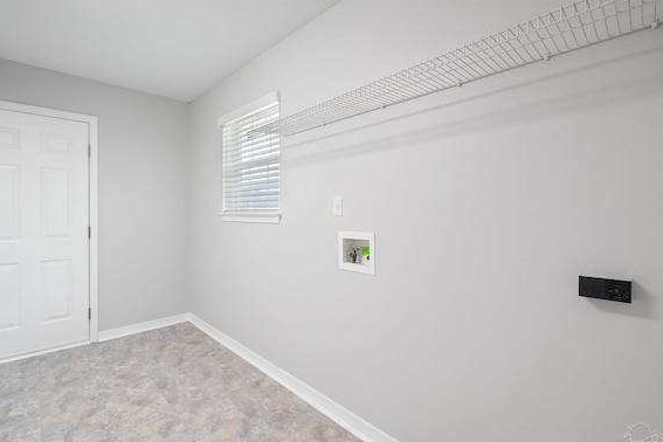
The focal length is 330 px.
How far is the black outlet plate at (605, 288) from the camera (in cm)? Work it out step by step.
Endpoints: (578, 286), (632, 292)
True size ≈ 18.4 cm
Apparent size = √((632 − 578)² + (292 − 286)²) = 54 px
Depth = focal length × true size / apparent size = 330 × 18.4 / 54 = 112.4 cm
